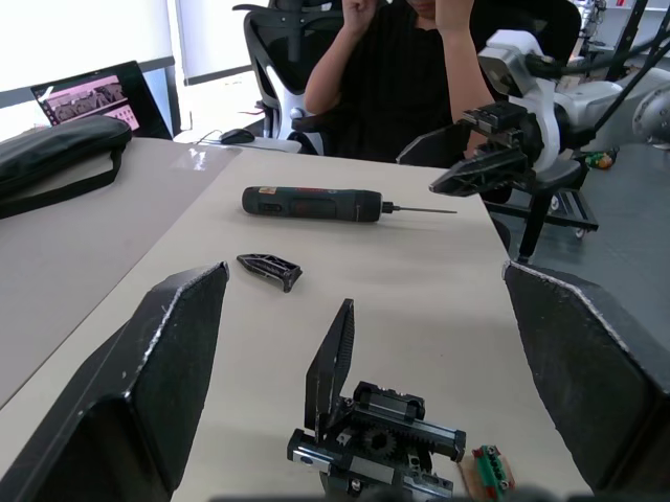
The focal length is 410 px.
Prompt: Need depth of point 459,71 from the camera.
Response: Roughly 78.6 centimetres

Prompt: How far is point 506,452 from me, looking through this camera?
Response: Roughly 26.3 centimetres

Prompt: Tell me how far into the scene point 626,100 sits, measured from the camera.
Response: Roughly 34.9 centimetres

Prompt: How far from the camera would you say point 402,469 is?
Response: Roughly 18.7 centimetres

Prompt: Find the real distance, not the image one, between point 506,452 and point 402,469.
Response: Roughly 11.4 centimetres

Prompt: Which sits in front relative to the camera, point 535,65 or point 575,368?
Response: Point 575,368

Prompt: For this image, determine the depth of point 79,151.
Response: Roughly 59.1 centimetres

